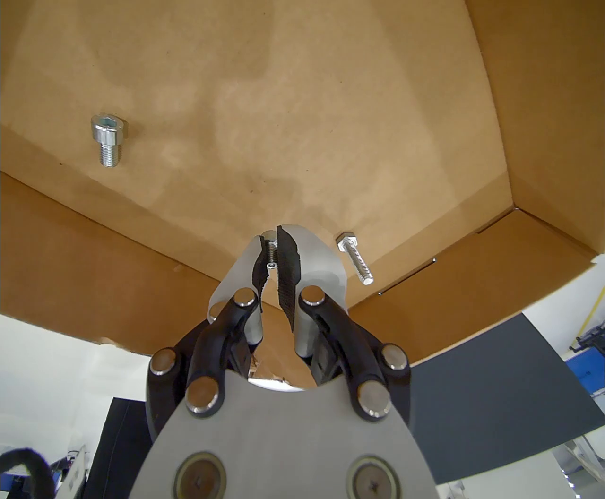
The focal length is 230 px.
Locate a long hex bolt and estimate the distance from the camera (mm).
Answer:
(354, 260), 148 mm

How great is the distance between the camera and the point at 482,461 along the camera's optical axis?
51.1cm

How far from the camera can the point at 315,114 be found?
0.356ft

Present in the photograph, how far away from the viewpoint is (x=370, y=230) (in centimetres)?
16.2

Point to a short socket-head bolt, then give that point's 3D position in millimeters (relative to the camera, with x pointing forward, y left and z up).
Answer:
[109,137], at (93, 77, 43)

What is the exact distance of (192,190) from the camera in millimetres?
123

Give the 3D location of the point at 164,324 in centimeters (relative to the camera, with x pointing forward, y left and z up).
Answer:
(12.1, 6.9, -4.5)

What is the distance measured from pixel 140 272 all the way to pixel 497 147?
0.23 meters

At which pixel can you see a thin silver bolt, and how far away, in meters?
(270, 253), 0.120 meters

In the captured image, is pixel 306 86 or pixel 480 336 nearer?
pixel 306 86

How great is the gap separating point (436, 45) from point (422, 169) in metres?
0.06

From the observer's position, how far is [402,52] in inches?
3.81

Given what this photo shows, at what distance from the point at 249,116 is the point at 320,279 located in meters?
0.08

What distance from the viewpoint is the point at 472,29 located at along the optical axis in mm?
93

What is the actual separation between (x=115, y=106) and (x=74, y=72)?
0.058 ft

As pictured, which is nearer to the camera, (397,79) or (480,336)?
(397,79)

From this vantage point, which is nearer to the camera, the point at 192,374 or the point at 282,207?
the point at 192,374

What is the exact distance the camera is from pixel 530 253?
0.15 metres

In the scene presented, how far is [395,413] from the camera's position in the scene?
53 millimetres

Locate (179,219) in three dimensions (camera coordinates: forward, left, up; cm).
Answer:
(13.2, 6.6, 1.2)
